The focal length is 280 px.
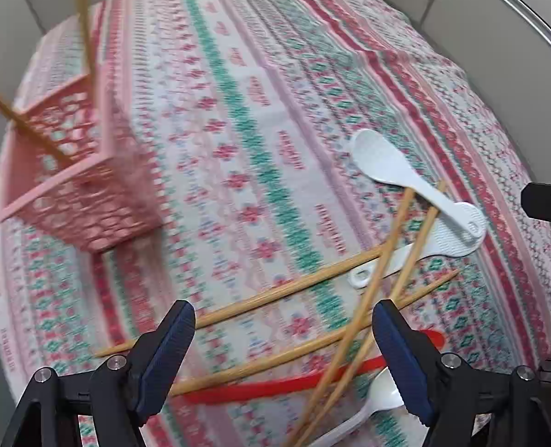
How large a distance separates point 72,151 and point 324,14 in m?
0.347

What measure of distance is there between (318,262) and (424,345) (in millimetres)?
121

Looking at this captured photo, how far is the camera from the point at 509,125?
553 millimetres

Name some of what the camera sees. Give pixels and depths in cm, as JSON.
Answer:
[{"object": "white spoon", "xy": [347, 428], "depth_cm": 15.5}, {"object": "red spoon", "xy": [294, 385], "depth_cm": 16.5}, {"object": "striped patterned cloth", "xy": [276, 71], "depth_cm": 24.9}, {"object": "pink lattice holder", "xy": [78, 178], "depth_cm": 10.5}]

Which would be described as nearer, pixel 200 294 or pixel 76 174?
pixel 76 174

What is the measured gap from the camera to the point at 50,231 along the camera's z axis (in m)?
0.131

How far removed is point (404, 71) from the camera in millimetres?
266

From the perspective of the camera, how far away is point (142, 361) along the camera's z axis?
0.071 meters

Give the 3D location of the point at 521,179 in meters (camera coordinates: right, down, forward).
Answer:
(0.279, -0.053, 0.229)

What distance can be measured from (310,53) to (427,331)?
295 millimetres

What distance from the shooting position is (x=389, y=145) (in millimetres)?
227

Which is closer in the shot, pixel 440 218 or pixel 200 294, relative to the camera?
pixel 200 294

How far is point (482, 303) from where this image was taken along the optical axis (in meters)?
0.188

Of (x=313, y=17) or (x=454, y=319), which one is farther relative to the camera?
(x=313, y=17)

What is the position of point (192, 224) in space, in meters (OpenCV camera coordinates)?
(-0.060, 0.001, 0.201)

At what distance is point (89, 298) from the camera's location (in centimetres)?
17.8

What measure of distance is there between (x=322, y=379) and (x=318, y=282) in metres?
0.067

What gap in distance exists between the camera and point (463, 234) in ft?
0.675
